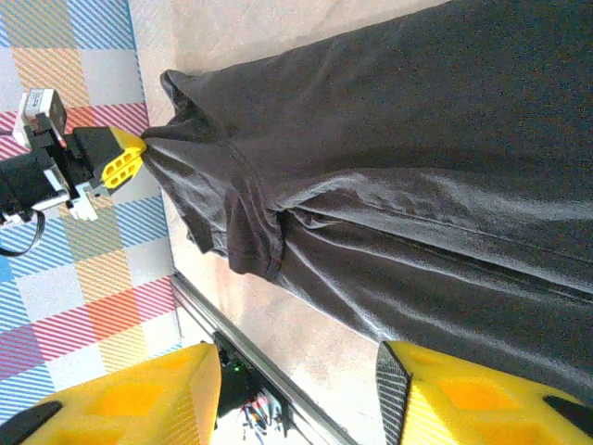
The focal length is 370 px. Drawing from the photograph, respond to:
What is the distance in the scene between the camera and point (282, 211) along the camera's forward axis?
0.337 metres

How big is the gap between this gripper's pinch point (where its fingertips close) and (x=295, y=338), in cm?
32.3

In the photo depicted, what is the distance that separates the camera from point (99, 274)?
67.9 centimetres

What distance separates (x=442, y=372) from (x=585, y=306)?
134mm

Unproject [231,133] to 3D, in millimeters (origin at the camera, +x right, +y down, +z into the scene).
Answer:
(-59, -88, 351)

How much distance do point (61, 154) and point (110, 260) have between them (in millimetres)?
380

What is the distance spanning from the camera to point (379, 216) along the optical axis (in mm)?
229

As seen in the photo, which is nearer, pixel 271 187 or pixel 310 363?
pixel 271 187

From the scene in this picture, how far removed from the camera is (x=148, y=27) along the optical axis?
505 millimetres

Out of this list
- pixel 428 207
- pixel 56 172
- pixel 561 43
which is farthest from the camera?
pixel 56 172

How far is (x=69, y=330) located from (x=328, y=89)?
0.670m

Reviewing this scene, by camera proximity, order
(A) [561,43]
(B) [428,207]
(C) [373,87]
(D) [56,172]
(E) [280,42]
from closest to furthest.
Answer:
(A) [561,43]
(B) [428,207]
(C) [373,87]
(E) [280,42]
(D) [56,172]

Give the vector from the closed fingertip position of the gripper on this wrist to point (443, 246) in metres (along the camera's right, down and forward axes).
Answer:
(0.085, -0.022, 0.114)

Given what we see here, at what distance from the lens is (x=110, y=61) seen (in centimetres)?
60.4

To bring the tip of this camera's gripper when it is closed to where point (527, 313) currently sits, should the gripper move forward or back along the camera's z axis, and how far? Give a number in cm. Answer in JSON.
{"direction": "forward", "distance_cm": 8.5}

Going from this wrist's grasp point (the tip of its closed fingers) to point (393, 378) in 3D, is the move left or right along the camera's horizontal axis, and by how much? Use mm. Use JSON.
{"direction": "right", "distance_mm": 20}

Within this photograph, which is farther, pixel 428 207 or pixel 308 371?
pixel 308 371

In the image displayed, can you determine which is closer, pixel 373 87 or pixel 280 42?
pixel 373 87

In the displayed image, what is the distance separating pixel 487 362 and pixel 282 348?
0.271m

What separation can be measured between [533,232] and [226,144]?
0.873 feet

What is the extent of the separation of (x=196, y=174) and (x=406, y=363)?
34.8 centimetres

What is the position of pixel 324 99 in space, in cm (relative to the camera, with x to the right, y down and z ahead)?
(2.3, -8.9, 26.1)

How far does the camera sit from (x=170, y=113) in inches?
20.67

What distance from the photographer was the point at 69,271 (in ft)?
2.116

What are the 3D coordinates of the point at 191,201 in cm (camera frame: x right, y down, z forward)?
(-12.1, -2.7, 43.7)

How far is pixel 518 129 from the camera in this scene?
0.169m

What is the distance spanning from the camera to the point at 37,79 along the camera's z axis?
55.2 centimetres
